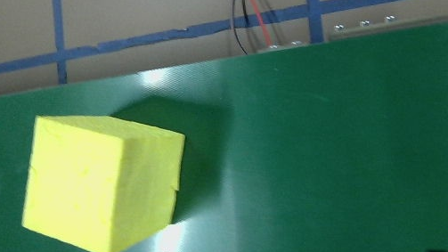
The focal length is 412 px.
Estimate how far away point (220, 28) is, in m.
0.332
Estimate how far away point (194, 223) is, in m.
0.261
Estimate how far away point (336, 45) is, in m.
0.235
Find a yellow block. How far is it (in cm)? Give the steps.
Location: (103, 184)
Edges: (28, 176), (176, 195)
Apparent span = √((176 − 28)² + (195 − 176)²) = 149 px
Real span ≈ 8.4 cm
Distance = focal length × real span ÷ apparent span = 412 × 8.4 ÷ 149 = 23.2 cm
